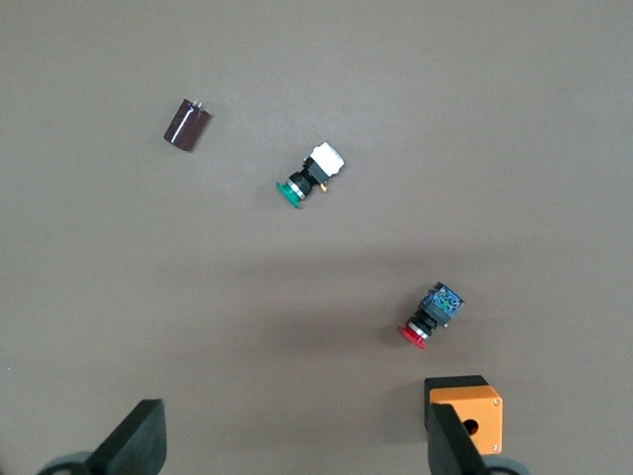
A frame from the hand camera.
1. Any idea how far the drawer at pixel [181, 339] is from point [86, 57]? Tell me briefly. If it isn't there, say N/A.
N/A
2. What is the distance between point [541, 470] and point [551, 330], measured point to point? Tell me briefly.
Looks like 19.6 cm.
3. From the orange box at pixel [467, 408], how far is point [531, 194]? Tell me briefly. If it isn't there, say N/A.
Looks like 26.6 cm.
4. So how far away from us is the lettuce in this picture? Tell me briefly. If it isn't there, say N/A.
N/A
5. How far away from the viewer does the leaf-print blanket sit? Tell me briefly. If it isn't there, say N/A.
N/A
